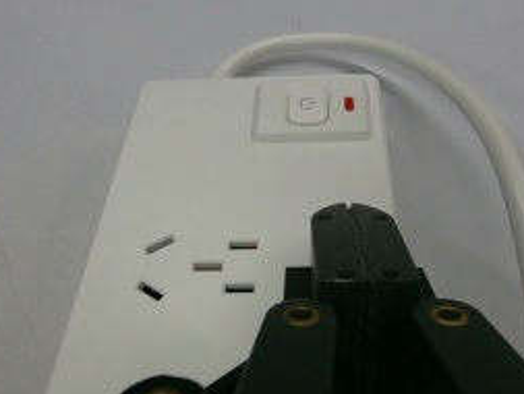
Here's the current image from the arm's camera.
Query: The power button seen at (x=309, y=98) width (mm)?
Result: 13mm
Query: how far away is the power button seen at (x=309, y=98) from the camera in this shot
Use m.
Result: 0.149m
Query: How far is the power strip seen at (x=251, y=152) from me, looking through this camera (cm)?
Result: 14.0cm
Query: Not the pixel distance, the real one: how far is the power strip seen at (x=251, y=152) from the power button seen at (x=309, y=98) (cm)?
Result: 2.8cm
